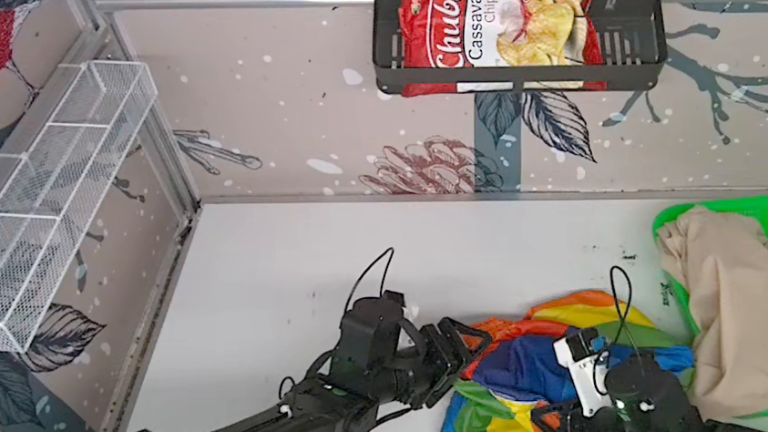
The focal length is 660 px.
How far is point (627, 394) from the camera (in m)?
0.628
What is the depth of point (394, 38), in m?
0.974
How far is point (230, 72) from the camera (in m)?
1.104
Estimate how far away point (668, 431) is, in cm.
62.7
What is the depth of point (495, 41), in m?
0.913
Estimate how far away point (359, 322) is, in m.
0.696
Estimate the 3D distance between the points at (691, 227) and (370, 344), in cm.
52.6
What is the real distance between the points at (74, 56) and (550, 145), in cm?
77.1
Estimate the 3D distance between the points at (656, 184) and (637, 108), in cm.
18.8
